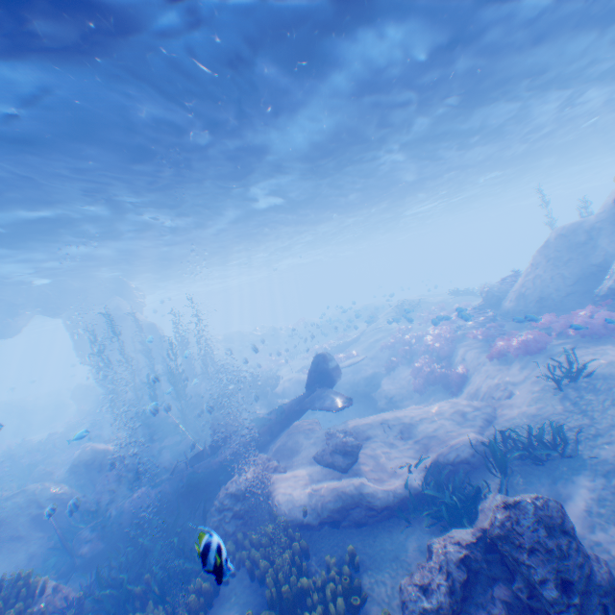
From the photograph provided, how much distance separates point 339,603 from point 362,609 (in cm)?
63

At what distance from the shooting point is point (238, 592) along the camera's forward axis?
7.10 metres

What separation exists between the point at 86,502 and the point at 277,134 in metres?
16.6

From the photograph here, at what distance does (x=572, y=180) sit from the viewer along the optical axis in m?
47.5

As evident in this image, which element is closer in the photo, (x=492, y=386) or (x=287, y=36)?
(x=287, y=36)

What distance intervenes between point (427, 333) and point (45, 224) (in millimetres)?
23921

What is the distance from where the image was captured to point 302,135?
1286 cm

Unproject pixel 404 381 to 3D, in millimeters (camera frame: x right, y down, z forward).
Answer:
(6060, 4613, 19297)

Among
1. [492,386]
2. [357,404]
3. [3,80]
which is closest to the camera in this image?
[3,80]

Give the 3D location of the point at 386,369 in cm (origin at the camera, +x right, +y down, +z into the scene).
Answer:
(572, 447, 2219)

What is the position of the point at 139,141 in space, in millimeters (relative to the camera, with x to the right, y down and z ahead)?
(-5713, -5648, 10477)

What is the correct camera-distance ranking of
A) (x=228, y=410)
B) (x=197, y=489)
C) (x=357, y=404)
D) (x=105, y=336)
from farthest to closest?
(x=105, y=336)
(x=357, y=404)
(x=228, y=410)
(x=197, y=489)

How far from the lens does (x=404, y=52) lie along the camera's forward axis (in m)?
9.54

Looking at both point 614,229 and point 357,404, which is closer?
point 614,229

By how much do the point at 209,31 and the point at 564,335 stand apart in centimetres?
1583

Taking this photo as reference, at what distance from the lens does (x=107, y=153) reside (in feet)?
34.9

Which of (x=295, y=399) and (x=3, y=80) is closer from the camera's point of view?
(x=3, y=80)

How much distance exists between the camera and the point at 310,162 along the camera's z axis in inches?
624

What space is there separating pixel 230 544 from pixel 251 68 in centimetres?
1286

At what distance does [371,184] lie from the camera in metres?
22.2

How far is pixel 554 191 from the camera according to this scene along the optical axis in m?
56.6

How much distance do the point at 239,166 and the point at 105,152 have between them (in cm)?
541

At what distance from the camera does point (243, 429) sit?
38.9ft
